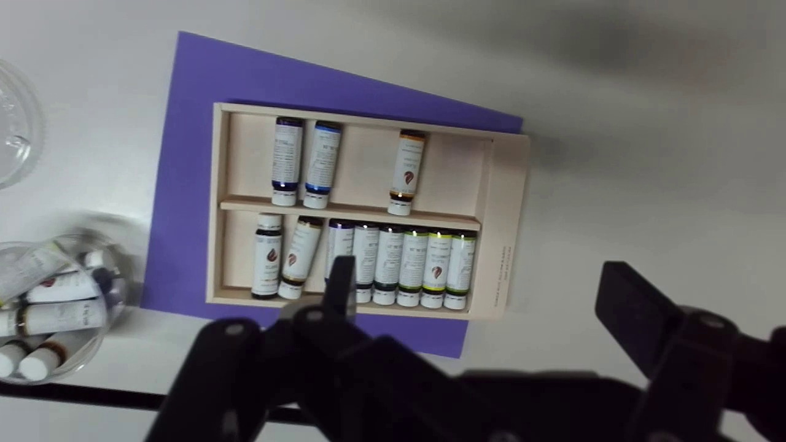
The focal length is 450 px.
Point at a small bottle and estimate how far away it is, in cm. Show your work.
Position in the image: (326, 142)
Edges: (314, 208), (329, 122)
Span in the image = sqrt((329 - 314)^2 + (208 - 122)^2) = 87 px
Actual span: about 8.0 cm
Distance = focal length * actual span / span in the image = 450 * 8.0 / 87 = 41.4 cm
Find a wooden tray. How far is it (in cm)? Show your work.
Position in the image: (473, 167)
Edges: (210, 202), (518, 223)
Span in the image = sqrt((518 - 210)^2 + (223 - 202)^2) = 309 px
Actual span: about 28.6 cm
Distance = focal length * actual span / span in the image = 450 * 28.6 / 309 = 41.7 cm
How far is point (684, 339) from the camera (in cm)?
10.1
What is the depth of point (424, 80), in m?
0.43
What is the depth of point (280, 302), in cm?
43.0
